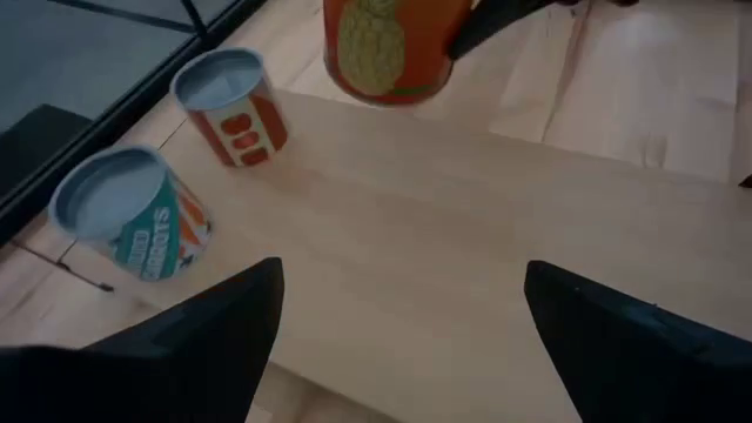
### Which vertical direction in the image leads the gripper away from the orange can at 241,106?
down

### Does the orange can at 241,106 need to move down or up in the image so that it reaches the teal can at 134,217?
down

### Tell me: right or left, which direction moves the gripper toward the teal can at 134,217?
left

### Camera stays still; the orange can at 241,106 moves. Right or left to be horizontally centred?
right

